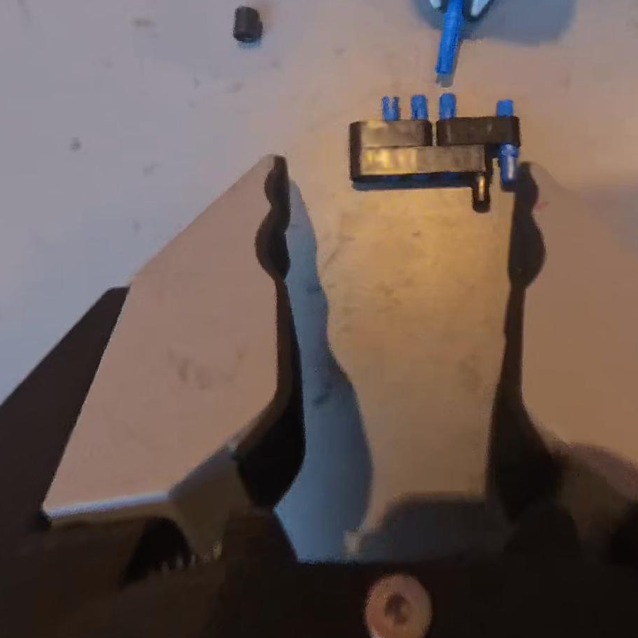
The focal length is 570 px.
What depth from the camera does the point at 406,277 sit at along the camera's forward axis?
15.2cm

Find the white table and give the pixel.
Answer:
(21, 53)

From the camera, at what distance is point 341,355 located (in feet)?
0.506

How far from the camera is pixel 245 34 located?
0.526ft

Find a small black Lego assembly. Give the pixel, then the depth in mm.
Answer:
(420, 154), 146 mm

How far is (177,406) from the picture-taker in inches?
3.12

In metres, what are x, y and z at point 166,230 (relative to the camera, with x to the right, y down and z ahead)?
(-0.042, -0.026, 0.166)

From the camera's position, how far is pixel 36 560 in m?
0.067

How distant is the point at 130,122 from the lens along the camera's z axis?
6.72 inches

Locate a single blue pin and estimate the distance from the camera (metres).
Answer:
[448, 32], 0.145 metres

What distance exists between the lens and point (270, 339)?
8.6 cm

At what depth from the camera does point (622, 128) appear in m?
0.142

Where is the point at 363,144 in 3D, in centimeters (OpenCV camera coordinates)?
(1.2, -4.8, 14.9)
